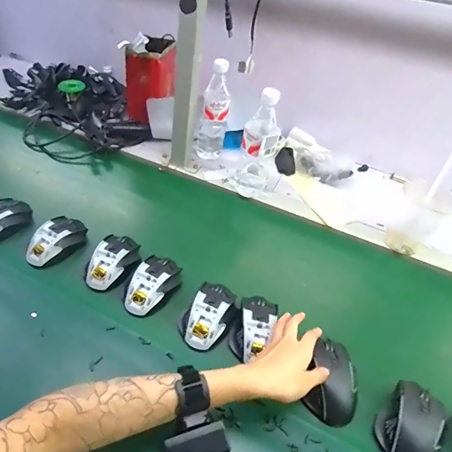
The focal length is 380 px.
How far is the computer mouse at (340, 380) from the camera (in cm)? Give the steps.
Opposite edges: (341, 344), (324, 423)
True span ≈ 11.1 cm
Span in pixels = √((341 - 324)² + (423 - 344)²) = 81 px
Distance from the camera = focal length × true span / span in pixels = 380 × 11.1 / 81 = 52.1 cm
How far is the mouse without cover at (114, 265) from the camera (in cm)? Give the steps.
Opposite edges: (85, 283), (133, 240)
True span ≈ 11.0 cm
Span in pixels = √((133 - 85)² + (283 - 240)²) = 64 px
Distance from the camera = focal length × true span / span in pixels = 380 × 11.0 / 64 = 65.3 cm
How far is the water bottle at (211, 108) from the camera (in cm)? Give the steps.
Opposite edges: (224, 58), (205, 159)
True span ≈ 23.4 cm
Span in pixels = √((224 - 205)² + (159 - 58)²) = 103 px
Distance from the camera = focal length × true span / span in pixels = 380 × 23.4 / 103 = 86.3 cm
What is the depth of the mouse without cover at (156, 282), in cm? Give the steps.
Opposite edges: (124, 307), (174, 262)
True span ≈ 11.0 cm
Span in pixels = √((174 - 124)² + (307 - 262)²) = 67 px
Distance from the camera = focal length × true span / span in pixels = 380 × 11.0 / 67 = 62.4 cm
